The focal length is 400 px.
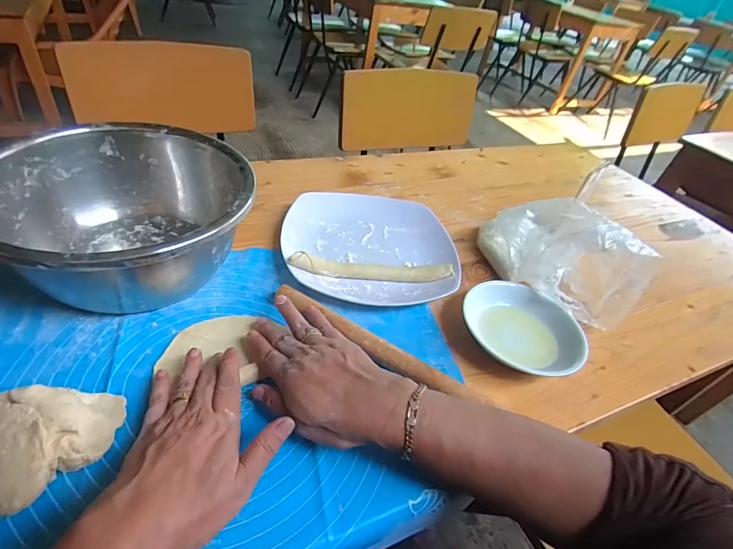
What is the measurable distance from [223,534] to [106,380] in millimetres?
175

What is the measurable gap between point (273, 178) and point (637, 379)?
57.6 cm

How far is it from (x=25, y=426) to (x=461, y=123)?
1112 millimetres

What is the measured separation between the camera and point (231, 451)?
0.28m

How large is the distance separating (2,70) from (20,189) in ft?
5.85

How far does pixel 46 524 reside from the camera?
0.26 m

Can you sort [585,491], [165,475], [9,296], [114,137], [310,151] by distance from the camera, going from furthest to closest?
[310,151], [114,137], [9,296], [585,491], [165,475]

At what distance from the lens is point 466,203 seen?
27.52 inches

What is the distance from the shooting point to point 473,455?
290mm

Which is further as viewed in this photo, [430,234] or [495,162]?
[495,162]

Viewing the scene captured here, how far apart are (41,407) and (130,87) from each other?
0.87m

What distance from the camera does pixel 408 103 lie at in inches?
42.07

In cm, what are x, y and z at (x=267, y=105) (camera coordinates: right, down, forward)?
(-63.7, -107.1, 253.1)

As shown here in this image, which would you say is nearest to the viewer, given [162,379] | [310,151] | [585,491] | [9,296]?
[585,491]

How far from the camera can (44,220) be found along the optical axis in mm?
438

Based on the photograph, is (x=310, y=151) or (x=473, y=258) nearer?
(x=473, y=258)

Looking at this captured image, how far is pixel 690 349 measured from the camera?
1.673 feet

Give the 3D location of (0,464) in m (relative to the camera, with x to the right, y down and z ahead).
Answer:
(-0.248, 0.129, 0.251)

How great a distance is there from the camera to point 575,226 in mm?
474

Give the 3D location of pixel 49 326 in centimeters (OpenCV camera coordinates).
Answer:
(-31.3, 5.2, 37.3)

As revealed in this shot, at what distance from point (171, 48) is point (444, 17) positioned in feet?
4.81

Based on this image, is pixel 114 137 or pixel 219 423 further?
pixel 114 137

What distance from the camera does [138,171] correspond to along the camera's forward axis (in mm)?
508
